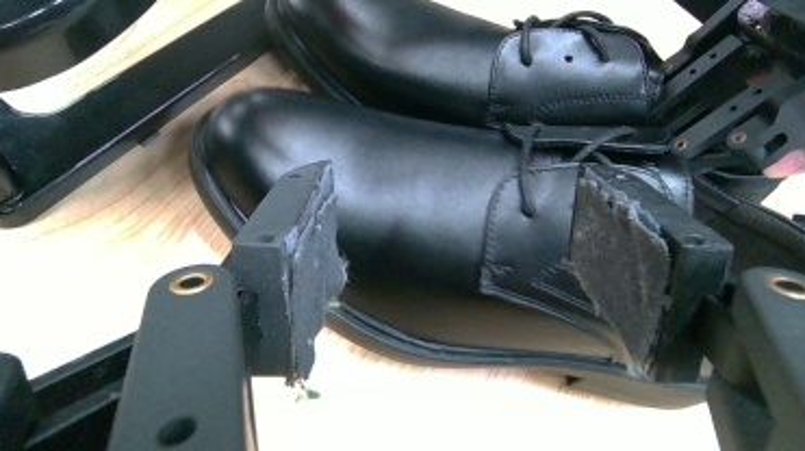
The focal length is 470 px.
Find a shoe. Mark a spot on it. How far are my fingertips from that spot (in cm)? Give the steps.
Where the fingertips would meet: pixel (450, 199), depth: about 11.2 cm
Shoe: pixel (406, 57), depth: about 23.0 cm
Forward = object depth - fingertip depth = 23.0 - 11.2 = 11.8 cm
Right of the fingertips: about -1.1 cm
Down from the fingertips: about -6.7 cm
Straight-line distance = sqrt(forward^2 + right^2 + down^2) = sqrt(11.8^2 + (-1.1)^2 + (-6.7)^2) = 13.6 cm
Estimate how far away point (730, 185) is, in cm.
21.3
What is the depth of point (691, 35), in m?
0.22
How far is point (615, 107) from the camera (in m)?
0.22
